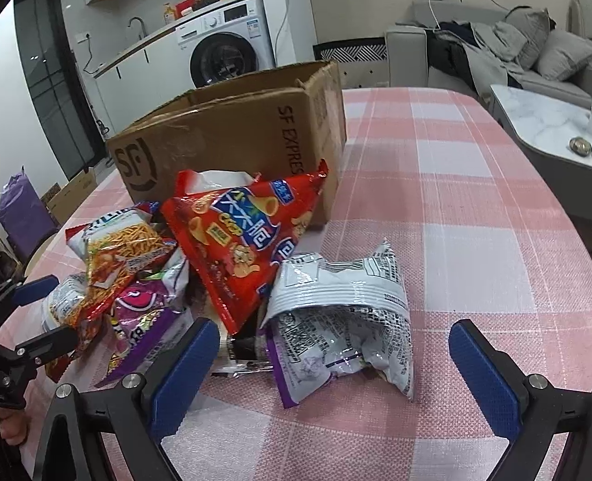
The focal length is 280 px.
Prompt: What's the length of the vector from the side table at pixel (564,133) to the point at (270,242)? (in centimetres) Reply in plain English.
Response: The distance from the side table at pixel (564,133) to the point at (270,242) is 77.6 centimetres.

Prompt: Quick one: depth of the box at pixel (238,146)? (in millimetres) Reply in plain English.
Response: In this image, the depth of the box at pixel (238,146) is roughly 176 millimetres.

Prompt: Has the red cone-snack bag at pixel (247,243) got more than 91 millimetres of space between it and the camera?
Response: yes

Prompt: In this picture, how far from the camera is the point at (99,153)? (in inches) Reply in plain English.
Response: The distance between the lens and the point at (99,153) is 89.2 inches.

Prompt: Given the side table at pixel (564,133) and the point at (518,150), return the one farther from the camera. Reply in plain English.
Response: For the side table at pixel (564,133) versus the point at (518,150), the deeper object is the side table at pixel (564,133).

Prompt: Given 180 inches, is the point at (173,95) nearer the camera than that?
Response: yes

